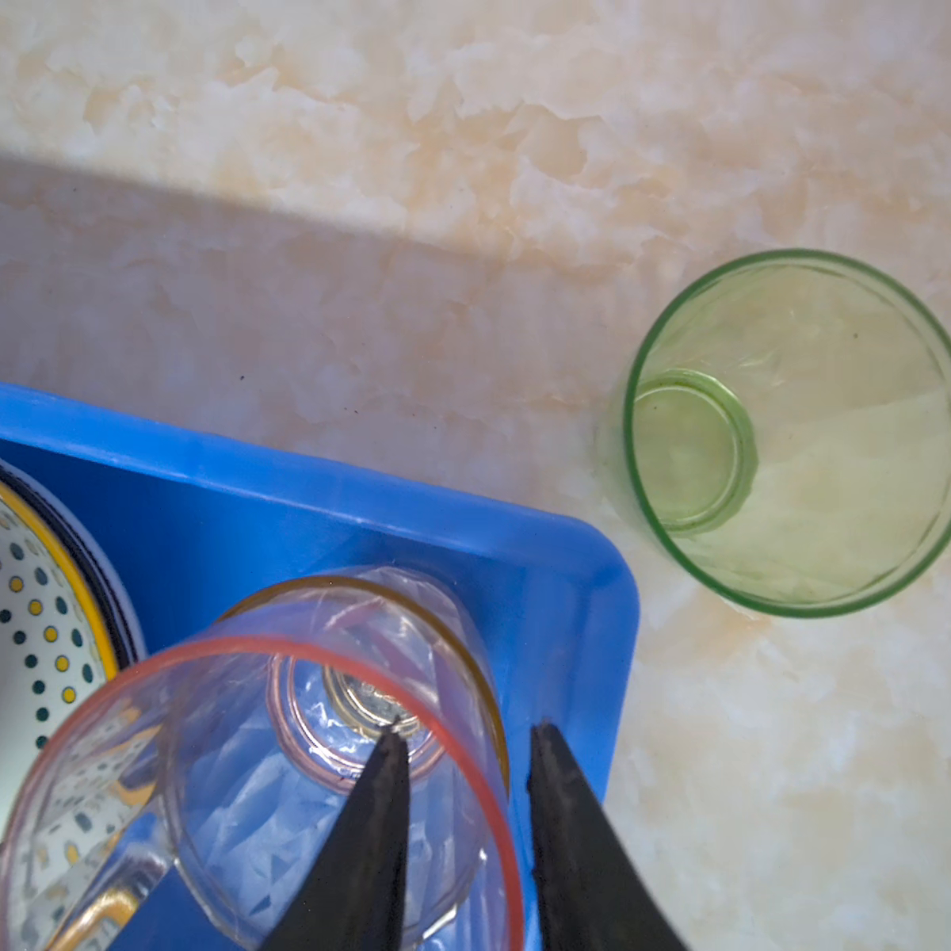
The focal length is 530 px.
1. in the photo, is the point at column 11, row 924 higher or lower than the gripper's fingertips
lower
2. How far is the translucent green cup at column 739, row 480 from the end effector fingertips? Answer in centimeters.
17 cm
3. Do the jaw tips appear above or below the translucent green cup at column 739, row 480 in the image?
below
